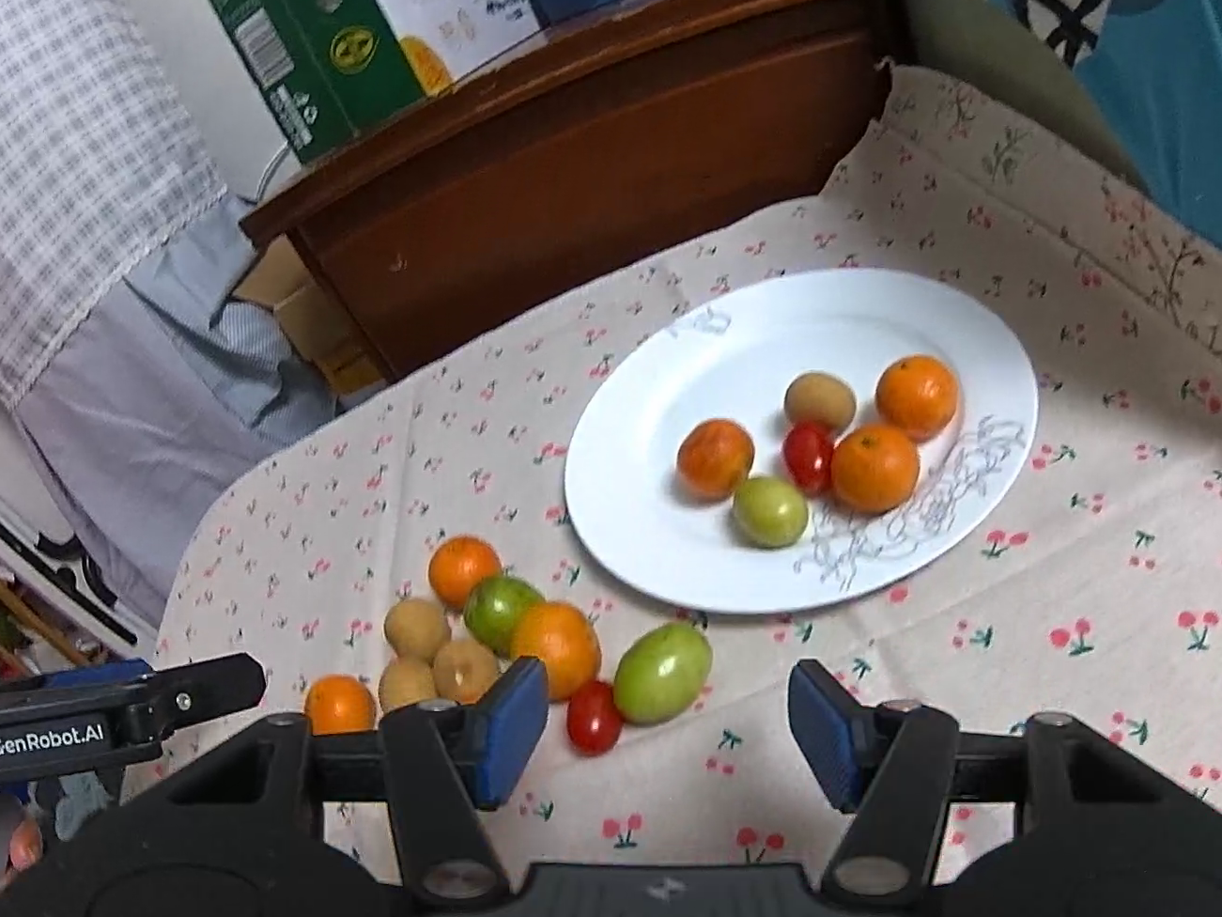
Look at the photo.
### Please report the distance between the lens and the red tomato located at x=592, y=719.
Roughly 22.0 cm.

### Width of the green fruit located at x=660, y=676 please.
Roughly 3.6 cm.

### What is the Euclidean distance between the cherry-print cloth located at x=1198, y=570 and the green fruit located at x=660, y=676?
Roughly 18.2 cm.

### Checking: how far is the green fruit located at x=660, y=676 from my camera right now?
Roughly 21.5 cm.

